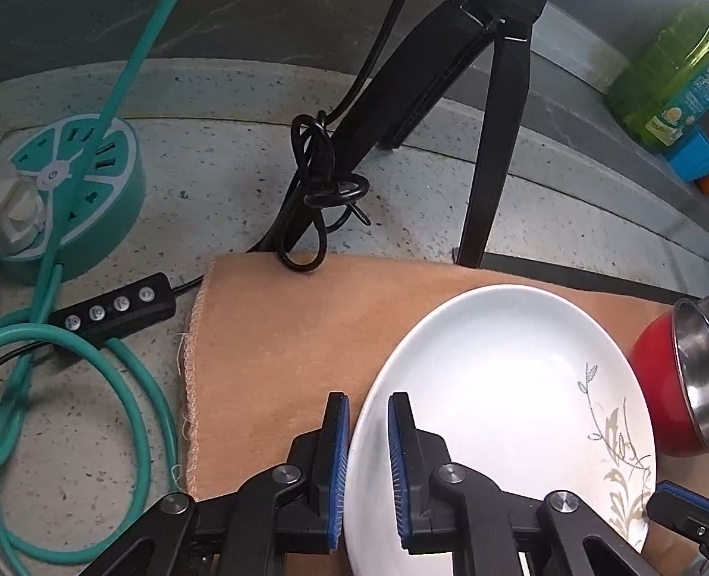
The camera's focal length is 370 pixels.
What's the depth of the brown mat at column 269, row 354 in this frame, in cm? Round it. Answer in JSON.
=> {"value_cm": 14}
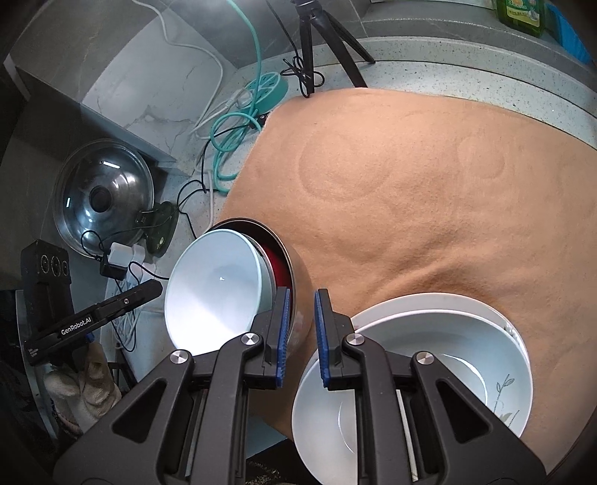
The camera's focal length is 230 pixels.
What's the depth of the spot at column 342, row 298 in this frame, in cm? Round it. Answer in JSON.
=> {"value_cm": 20}
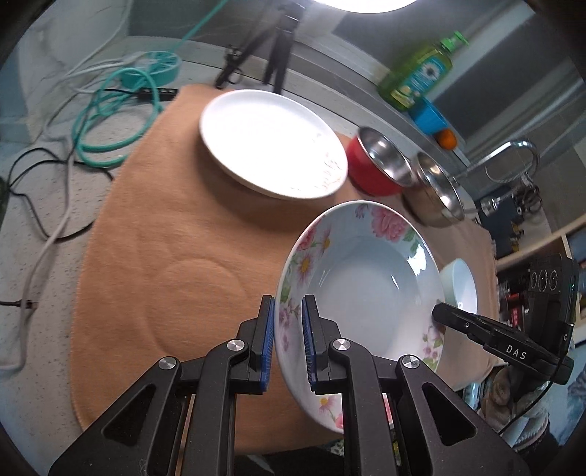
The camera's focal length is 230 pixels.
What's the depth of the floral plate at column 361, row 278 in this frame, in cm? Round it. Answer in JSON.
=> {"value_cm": 17}
